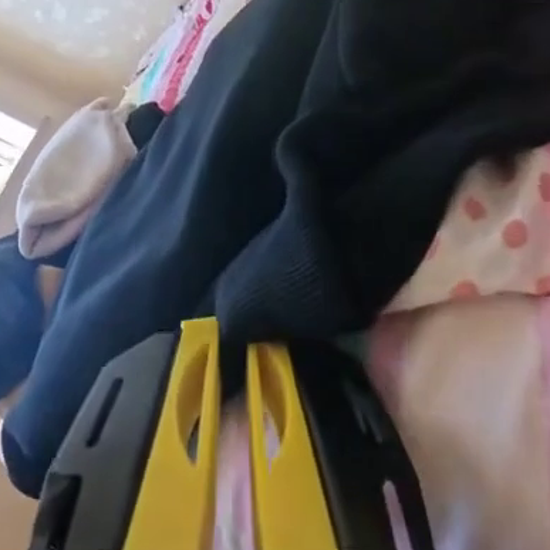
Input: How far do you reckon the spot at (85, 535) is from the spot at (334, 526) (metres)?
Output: 0.044
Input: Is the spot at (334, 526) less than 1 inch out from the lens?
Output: Nope.
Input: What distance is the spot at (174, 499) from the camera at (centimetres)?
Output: 6.2
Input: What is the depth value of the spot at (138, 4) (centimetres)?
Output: 155.0
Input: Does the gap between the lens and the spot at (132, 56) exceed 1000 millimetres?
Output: Yep.
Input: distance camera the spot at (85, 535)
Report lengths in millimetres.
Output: 53
